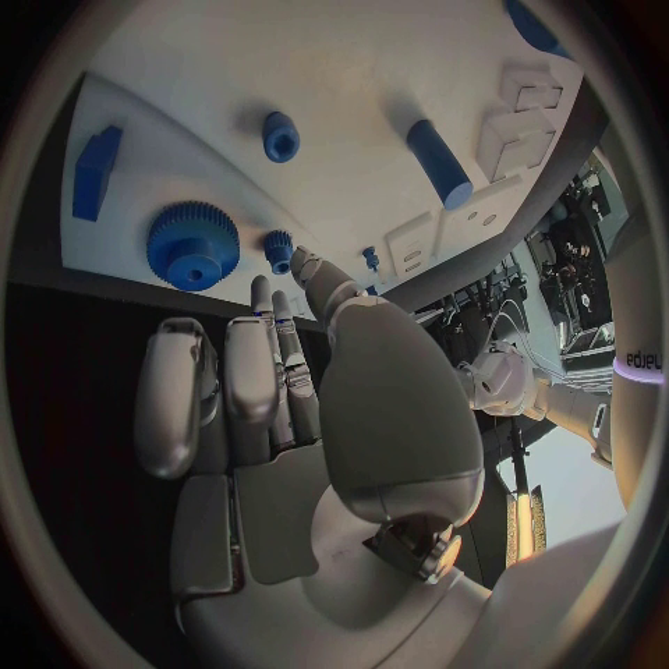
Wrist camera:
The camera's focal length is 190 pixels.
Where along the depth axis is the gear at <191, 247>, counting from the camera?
Approx. 8.6 cm
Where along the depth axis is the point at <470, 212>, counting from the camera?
Approx. 15.8 cm
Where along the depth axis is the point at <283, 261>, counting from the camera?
Approx. 12.9 cm
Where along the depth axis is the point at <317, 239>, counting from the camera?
Approx. 15.1 cm
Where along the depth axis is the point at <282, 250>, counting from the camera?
Approx. 12.7 cm
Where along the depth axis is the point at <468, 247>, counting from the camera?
Approx. 25.5 cm
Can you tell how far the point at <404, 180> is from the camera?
Approx. 11.3 cm
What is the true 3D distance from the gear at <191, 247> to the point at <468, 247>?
Approx. 36.6 cm
